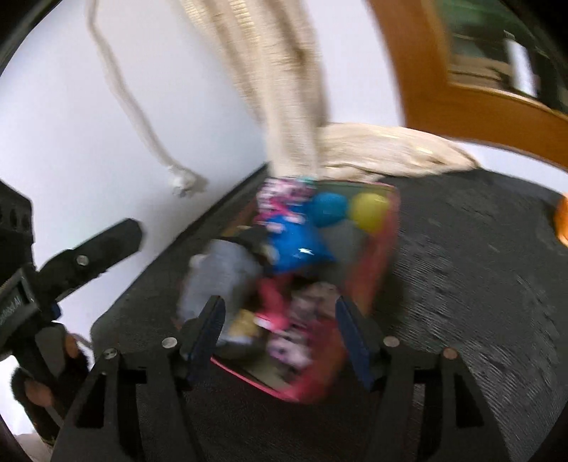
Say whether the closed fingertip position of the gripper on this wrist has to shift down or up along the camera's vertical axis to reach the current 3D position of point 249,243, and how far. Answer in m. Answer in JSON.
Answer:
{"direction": "up", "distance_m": 0.035}

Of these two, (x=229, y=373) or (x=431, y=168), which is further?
(x=431, y=168)

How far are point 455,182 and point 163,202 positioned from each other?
0.562 meters

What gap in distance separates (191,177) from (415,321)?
0.465m

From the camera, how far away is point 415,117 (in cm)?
30.4

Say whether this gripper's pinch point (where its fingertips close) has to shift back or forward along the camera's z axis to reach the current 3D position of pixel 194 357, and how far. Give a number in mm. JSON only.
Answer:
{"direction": "back", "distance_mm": 60}

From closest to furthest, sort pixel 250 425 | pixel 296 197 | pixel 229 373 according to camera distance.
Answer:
pixel 250 425
pixel 229 373
pixel 296 197

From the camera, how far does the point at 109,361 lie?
0.179 feet

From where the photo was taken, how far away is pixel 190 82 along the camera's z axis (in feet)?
1.228

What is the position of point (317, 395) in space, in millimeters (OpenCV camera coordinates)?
(30, 122, 141)

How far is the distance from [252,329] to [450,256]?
0.218m

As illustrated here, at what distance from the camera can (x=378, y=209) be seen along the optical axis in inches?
8.28

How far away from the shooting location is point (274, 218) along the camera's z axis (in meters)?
0.229

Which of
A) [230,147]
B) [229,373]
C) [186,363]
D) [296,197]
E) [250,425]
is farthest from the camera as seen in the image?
[230,147]

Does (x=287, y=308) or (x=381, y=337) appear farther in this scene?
(x=287, y=308)

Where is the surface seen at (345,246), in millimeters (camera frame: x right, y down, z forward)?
(57, 4, 183)

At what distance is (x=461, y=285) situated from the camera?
0.515 feet

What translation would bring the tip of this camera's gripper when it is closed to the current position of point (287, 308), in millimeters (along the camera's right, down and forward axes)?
(5, 19, 48)

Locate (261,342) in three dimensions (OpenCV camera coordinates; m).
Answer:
(-0.017, 0.090, 0.181)

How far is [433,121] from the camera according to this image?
0.282 metres

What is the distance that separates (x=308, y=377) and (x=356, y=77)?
0.484 meters

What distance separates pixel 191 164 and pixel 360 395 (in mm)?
504

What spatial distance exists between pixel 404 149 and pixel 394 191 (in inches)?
6.40

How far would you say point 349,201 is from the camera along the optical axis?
25.0 cm

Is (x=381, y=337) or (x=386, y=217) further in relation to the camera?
(x=386, y=217)

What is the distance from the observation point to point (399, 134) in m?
0.312

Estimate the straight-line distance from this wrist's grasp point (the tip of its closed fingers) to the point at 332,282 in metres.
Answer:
0.061
